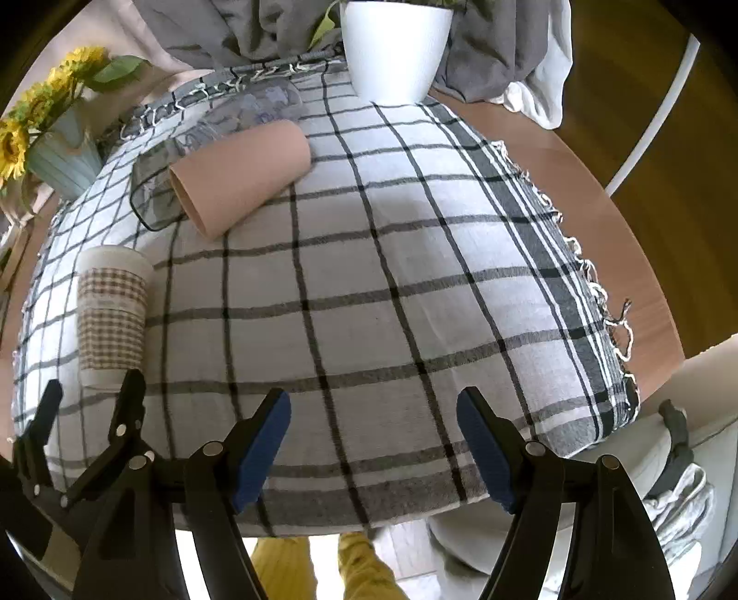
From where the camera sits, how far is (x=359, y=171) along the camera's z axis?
0.772 feet

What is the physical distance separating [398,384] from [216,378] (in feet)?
0.381

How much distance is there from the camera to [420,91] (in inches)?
11.34

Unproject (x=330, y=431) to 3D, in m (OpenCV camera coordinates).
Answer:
(-0.024, 0.066, 0.152)

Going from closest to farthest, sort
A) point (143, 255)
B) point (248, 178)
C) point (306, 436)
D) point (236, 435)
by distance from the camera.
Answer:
point (236, 435)
point (306, 436)
point (248, 178)
point (143, 255)

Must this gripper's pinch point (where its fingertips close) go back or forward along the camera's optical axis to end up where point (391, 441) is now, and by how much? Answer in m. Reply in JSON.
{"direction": "forward", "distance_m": 0.022}

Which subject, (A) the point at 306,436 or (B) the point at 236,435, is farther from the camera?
(A) the point at 306,436

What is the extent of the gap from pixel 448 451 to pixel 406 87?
391 millimetres

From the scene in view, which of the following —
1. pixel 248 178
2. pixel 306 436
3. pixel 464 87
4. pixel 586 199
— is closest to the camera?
pixel 306 436

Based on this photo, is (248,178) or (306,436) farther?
(248,178)

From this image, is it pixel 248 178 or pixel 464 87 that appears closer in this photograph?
pixel 248 178

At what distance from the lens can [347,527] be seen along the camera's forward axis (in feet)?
0.428

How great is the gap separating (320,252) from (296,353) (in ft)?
0.247

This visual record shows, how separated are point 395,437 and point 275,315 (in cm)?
10.7

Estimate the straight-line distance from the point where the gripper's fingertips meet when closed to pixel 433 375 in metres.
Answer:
0.052

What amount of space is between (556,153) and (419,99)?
0.210m

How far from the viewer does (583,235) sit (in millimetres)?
228

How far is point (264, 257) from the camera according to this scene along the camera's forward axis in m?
0.196

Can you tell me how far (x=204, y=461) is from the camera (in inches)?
2.52

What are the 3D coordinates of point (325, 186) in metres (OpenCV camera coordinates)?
(-0.041, -0.113, 0.226)

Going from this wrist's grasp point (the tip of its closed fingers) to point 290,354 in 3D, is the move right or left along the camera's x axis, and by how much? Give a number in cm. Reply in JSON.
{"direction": "left", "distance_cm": 5.1}

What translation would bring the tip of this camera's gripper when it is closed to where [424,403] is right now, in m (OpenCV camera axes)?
(0.029, 0.014, 0.031)

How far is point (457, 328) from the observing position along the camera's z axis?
0.179m

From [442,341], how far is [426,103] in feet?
1.085

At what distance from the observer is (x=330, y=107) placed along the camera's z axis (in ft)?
0.953

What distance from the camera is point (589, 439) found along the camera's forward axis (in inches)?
5.81

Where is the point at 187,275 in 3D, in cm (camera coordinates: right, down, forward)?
(-14.7, -3.2, 18.9)
